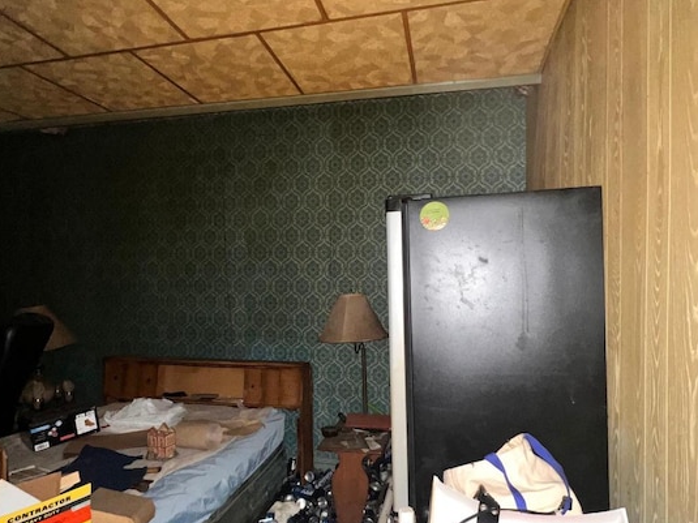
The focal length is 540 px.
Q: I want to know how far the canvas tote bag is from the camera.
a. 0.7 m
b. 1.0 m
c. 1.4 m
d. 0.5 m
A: b.
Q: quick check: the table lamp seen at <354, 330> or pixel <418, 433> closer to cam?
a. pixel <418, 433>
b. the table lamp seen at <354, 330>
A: a.
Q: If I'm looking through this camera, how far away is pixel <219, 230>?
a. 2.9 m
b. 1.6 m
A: a.
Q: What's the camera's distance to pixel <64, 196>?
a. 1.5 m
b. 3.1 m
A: b.
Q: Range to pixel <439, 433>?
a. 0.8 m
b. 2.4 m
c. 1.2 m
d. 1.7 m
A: c.
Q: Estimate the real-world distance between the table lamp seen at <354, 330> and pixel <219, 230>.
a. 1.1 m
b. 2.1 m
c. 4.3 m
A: a.
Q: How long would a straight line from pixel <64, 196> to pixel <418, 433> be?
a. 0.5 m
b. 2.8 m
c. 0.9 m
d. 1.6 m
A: b.
